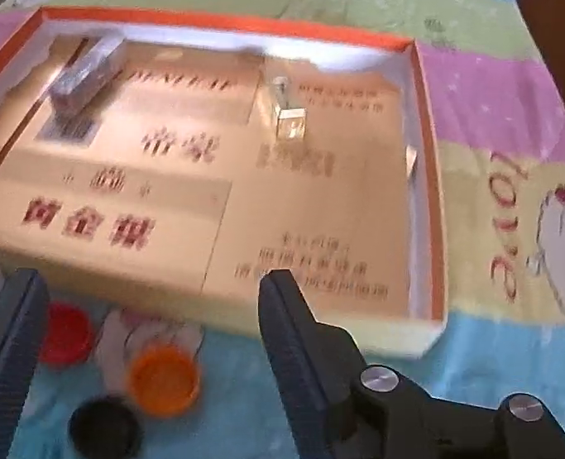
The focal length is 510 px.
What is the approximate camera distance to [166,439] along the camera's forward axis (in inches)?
7.91

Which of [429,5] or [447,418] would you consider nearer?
[447,418]

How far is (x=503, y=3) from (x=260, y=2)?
277mm

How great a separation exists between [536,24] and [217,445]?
101.9 centimetres

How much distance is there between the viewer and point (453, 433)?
0.079 m

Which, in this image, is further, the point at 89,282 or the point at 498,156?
the point at 498,156

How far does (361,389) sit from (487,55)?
40.8 centimetres

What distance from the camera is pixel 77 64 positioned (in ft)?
1.045

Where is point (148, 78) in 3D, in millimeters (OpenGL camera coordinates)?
(-95, 109, -348)

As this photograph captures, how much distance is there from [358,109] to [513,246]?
13.7 cm

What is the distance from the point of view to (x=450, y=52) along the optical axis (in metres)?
0.408

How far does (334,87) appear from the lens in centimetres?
35.3

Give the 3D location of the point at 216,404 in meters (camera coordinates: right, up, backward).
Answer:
(-0.025, -0.077, -0.214)

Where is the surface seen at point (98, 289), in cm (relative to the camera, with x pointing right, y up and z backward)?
(-8.4, -2.9, -22.6)

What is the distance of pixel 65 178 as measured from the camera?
282 millimetres

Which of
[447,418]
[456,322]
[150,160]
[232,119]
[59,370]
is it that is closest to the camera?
[447,418]

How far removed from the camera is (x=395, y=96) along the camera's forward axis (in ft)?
1.136

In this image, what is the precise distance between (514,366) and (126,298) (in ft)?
0.640

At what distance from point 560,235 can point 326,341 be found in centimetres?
25.9

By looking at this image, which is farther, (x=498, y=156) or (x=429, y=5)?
(x=429, y=5)

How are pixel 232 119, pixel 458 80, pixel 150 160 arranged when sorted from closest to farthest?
pixel 150 160 < pixel 232 119 < pixel 458 80

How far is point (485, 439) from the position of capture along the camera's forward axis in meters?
0.078

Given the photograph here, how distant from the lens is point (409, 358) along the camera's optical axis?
23.3 cm
